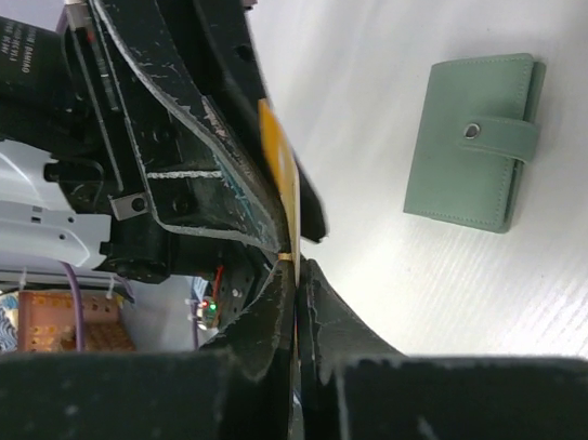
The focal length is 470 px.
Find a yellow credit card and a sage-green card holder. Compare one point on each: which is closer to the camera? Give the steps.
Yellow credit card: at (276, 148), depth ≈ 15.7 cm
Sage-green card holder: at (478, 129), depth ≈ 27.2 cm
Comparison: 15.7 < 27.2
Answer: yellow credit card
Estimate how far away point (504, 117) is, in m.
0.273
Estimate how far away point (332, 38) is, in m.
0.456
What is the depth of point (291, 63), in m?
0.515
